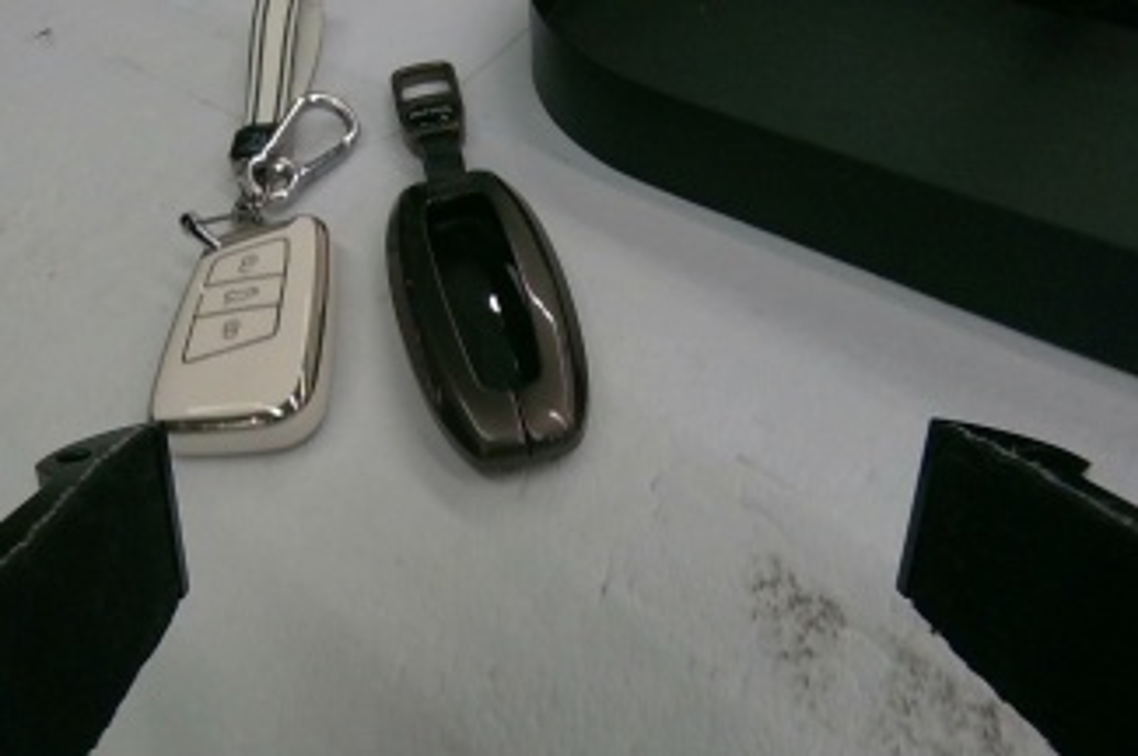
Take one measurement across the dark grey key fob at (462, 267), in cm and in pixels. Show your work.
True span ≈ 3.9 cm
Opposite edges: (395, 288), (549, 242)
Span in pixels = √((549 − 395)² + (288 − 242)²) = 161 px
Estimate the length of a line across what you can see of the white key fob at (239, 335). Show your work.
True span ≈ 3.8 cm
Opposite edges: (173, 335), (327, 335)
Span in pixels = 327 − 173 = 154 px
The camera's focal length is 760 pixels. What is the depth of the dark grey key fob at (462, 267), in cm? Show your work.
Depth = focal length × true span / span in pixels = 760 × 3.9 / 161 = 18.4 cm
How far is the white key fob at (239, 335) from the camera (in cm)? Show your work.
Depth = focal length × true span / span in pixels = 760 × 3.8 / 154 = 18.8 cm
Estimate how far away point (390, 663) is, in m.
0.147
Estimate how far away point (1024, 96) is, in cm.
21.8
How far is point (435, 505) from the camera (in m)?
0.165
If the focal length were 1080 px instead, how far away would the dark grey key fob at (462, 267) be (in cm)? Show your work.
Depth = focal length × true span / span in pixels = 1080 × 3.9 / 161 = 26.2 cm
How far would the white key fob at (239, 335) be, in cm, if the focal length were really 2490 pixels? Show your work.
Depth = focal length × true span / span in pixels = 2490 × 3.8 / 154 = 61.4 cm
